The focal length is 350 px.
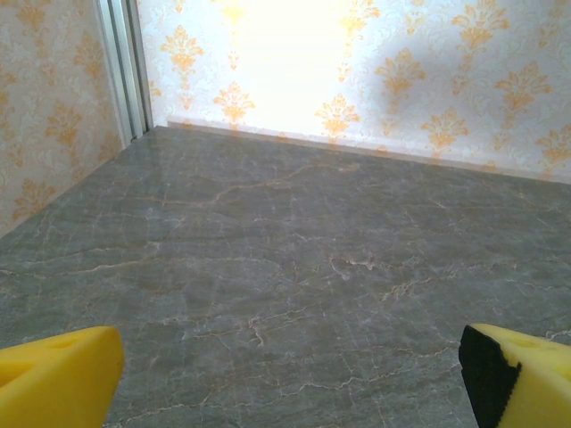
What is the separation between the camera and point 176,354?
21.2 cm

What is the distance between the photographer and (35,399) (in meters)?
0.067

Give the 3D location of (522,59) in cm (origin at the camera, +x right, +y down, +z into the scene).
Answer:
(27.9, -18.0, 40.2)

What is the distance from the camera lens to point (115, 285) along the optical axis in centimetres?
25.4

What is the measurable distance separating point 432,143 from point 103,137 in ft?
1.451

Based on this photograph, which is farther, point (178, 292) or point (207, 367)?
point (178, 292)

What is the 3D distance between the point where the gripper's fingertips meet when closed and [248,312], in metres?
0.153

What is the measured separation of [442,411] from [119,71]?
502 mm

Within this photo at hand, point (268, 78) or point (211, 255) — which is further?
point (268, 78)

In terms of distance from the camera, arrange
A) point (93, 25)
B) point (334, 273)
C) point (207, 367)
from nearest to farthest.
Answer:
1. point (207, 367)
2. point (334, 273)
3. point (93, 25)

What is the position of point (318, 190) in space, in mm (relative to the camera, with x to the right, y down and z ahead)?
(40, -27, 385)

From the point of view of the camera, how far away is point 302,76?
461 millimetres

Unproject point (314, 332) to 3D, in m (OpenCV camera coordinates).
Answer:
(0.022, 0.077, 0.231)

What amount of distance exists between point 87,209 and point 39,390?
29.9 cm

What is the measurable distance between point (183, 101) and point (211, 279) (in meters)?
0.340

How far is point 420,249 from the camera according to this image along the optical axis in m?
0.308

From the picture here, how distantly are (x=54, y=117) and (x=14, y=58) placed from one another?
0.069m

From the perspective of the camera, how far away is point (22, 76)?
1.109 ft

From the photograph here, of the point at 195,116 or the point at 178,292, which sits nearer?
the point at 178,292

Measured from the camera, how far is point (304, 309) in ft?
0.805

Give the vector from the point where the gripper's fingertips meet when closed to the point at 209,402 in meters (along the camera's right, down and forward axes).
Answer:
(-0.040, 0.067, 0.096)

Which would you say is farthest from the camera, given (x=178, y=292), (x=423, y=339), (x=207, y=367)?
(x=178, y=292)

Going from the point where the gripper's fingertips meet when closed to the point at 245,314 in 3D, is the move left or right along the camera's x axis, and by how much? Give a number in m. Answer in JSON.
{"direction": "left", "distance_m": 0.025}

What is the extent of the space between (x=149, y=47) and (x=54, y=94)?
0.511 feet

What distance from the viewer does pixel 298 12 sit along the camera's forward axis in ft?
1.388

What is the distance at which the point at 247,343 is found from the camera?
22.1 cm

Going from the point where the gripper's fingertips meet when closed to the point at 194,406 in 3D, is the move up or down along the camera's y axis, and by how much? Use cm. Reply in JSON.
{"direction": "down", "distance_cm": 6.8}
